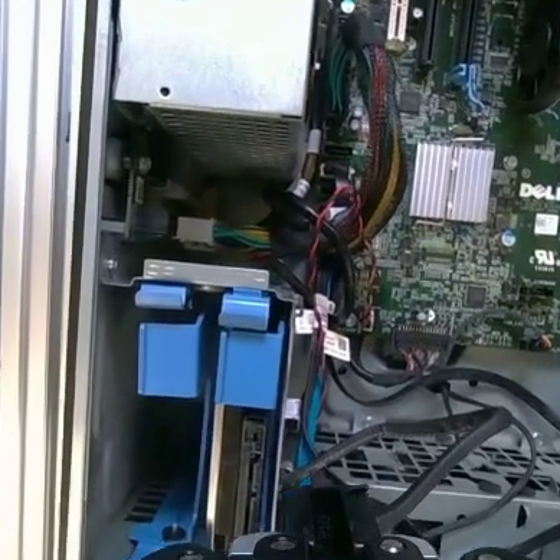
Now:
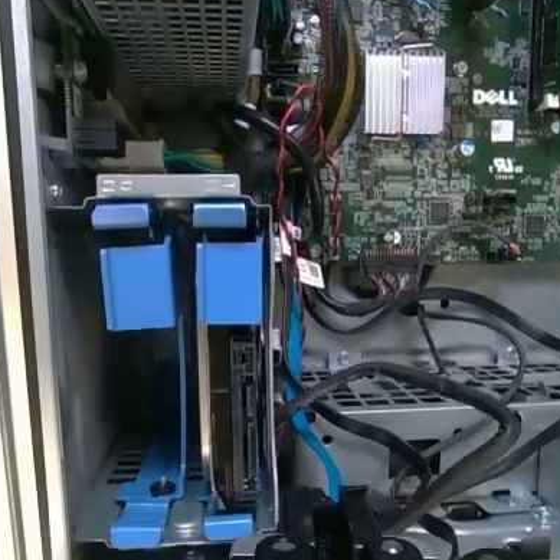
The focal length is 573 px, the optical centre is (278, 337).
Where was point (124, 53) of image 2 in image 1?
[186, 144]
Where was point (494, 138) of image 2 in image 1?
[537, 231]
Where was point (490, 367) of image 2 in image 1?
[511, 451]
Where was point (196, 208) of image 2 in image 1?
[224, 301]
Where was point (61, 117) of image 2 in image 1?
[123, 203]
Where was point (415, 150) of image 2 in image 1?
[457, 235]
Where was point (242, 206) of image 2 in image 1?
[267, 302]
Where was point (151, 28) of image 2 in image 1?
[210, 131]
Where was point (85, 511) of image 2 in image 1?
[102, 544]
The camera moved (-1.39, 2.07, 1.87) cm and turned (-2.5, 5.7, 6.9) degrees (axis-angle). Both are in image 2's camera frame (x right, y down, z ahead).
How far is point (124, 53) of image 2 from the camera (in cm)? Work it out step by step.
Match in image 1: (186, 144)
Lens distortion: small
Without the rotation = (186, 144) rotated by (2.5, -5.7, -6.9) degrees = (99, 127)
Disparity in y = 127 - 53 = 74 px
Pixels from centre = 127 - 337 = -210 px
Depth = (focal length * move down - pixels from centre * move ahead) / disparity = (573 * 2.07 - (-210) * 1.87) / 74 = (1186.11 - (-392.7)) / 74 = 1578.81 / 74 = 21.3 cm
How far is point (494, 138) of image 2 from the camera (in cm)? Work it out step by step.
Match in image 1: (537, 231)
Lens distortion: small
Without the rotation = (537, 231) rotated by (2.5, -5.7, -6.9) degrees = (458, 183)
Disparity in y = 183 - 138 = 45 px
Pixels from centre = 183 - 337 = -154 px
Depth = (focal length * move down - pixels from centre * move ahead) / disparity = (573 * 2.07 - (-154) * 1.87) / 45 = (1186.11 - (-287.98)) / 45 = 1474.09 / 45 = 32.8 cm
